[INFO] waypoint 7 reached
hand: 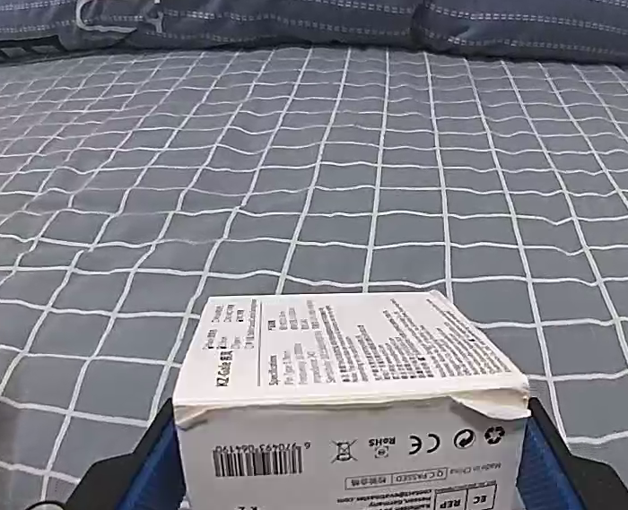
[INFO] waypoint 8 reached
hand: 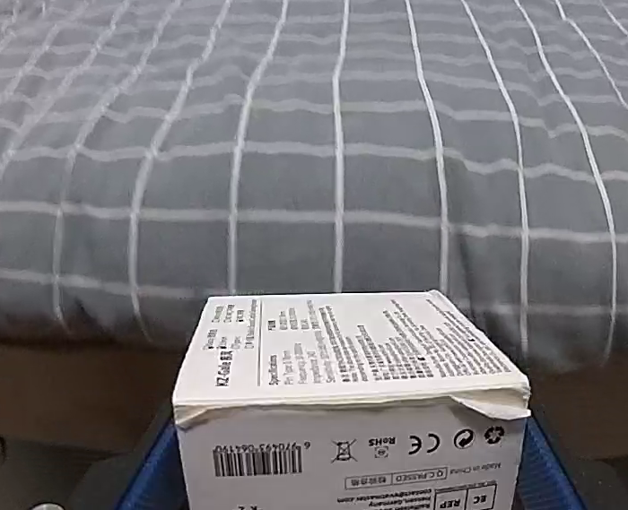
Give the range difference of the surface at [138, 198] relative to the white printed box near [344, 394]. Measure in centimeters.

16.5

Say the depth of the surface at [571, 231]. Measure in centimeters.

24.7

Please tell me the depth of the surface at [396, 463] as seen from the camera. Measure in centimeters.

9.8

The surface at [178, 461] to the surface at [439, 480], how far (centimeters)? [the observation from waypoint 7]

5.1

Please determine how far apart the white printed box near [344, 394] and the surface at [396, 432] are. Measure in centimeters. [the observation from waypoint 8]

1.2

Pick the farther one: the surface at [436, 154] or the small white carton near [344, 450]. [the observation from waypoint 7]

surface at [436, 154]

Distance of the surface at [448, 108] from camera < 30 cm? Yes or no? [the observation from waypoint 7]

no

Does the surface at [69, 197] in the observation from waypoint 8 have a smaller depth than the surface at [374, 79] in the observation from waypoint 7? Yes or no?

yes

